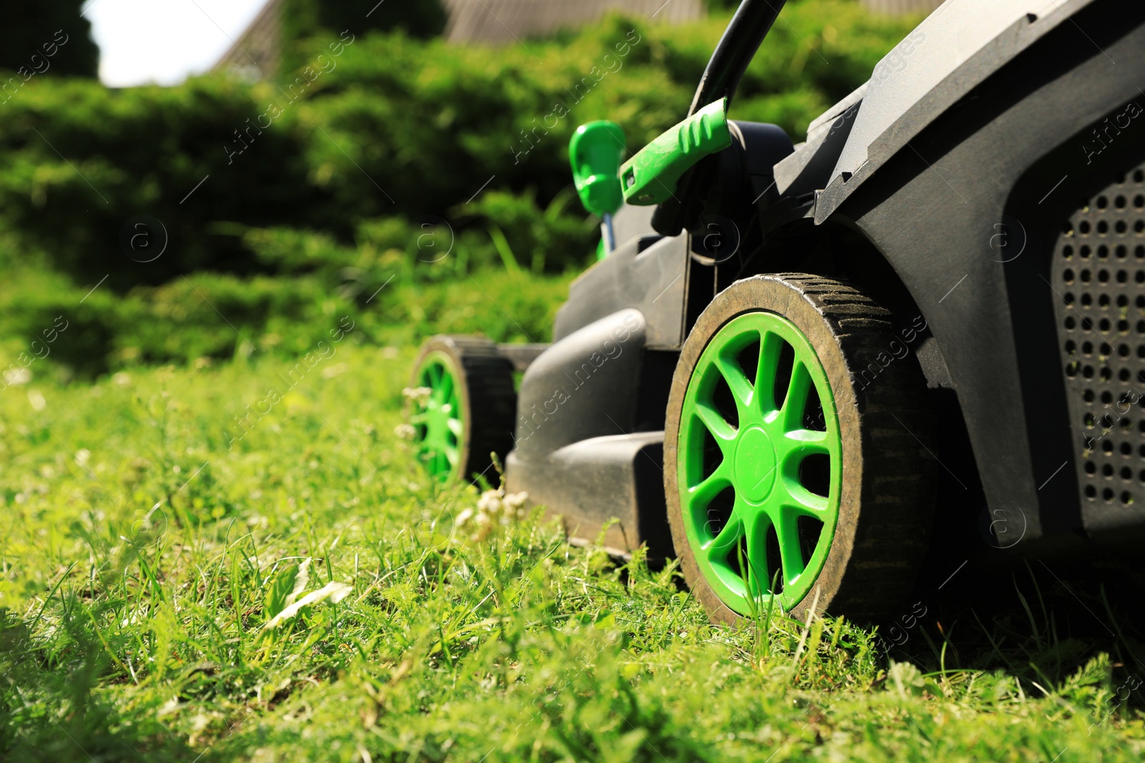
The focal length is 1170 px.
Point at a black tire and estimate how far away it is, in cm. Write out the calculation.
Position in the image: (864, 435)
Endpoints: (795, 274), (881, 620)
Size in the image = sqrt((881 - 795)^2 + (620 - 274)^2) = 357 px
Real size ≈ 18.7 cm
Depth = focal length * real size / size in the image = 1170 * 18.7 / 357 = 61.3 cm
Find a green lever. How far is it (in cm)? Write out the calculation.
Position in the image: (675, 154)
Endpoints: (624, 198), (726, 111)
Size in the image = sqrt((726 - 624)^2 + (198 - 111)^2) = 134 px
Real size ≈ 8.3 cm
Depth = focal length * real size / size in the image = 1170 * 8.3 / 134 = 72.5 cm
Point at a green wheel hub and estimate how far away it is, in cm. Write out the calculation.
Position in the image: (758, 463)
Endpoints: (758, 311), (763, 604)
Size in the image = sqrt((763 - 758)^2 + (604 - 311)^2) = 293 px
Real size ≈ 17.3 cm
Depth = focal length * real size / size in the image = 1170 * 17.3 / 293 = 69.1 cm
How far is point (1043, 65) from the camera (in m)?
0.544
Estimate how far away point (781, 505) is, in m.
0.661
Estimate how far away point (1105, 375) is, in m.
0.543
